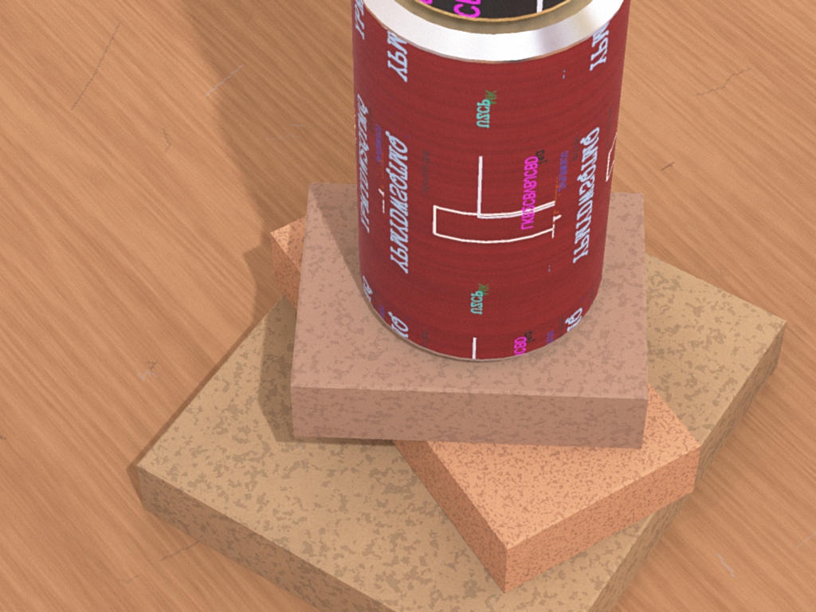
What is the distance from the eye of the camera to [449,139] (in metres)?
0.53

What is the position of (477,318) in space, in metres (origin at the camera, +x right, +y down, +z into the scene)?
(0.018, 0.003, 0.587)

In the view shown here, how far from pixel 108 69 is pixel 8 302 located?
0.10 meters

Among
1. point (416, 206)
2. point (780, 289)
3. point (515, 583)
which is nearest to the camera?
point (416, 206)

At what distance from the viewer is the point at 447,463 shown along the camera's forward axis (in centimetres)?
61.6

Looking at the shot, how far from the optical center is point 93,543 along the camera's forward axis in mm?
658

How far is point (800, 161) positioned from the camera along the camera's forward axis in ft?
2.45

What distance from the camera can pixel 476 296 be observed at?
580 mm

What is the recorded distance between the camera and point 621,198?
2.103 feet

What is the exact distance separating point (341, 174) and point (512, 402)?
0.16m

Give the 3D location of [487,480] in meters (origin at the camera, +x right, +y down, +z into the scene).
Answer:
(0.021, 0.047, 0.613)

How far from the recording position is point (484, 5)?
1.651ft

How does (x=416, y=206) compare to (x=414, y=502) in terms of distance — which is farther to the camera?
(x=414, y=502)

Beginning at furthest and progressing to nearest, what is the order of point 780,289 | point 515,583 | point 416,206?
point 780,289 → point 515,583 → point 416,206

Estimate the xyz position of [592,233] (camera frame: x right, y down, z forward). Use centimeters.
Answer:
(4.7, -1.8, 58.3)

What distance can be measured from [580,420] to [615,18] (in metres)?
0.13

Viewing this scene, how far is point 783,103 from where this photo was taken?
0.76 meters

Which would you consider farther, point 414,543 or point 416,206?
point 414,543

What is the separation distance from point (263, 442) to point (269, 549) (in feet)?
0.11

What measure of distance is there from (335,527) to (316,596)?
22mm

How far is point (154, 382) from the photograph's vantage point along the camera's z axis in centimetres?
69.3

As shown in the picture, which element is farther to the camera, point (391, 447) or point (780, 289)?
point (780, 289)

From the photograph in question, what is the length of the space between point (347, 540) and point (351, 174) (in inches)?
6.17
